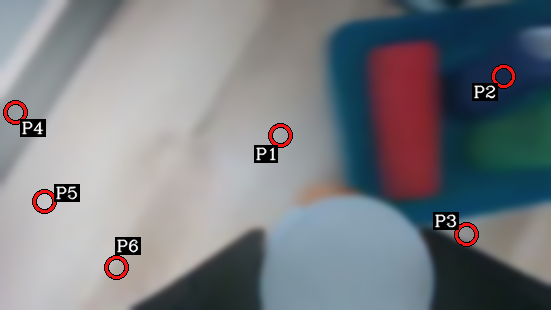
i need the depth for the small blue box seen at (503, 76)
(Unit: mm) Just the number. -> 198
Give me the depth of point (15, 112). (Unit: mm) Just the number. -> 278
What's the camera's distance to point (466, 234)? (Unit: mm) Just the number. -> 268
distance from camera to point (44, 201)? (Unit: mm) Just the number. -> 278
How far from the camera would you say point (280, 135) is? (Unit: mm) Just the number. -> 279
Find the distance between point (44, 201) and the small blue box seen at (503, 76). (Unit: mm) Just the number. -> 313
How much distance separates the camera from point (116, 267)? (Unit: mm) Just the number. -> 272
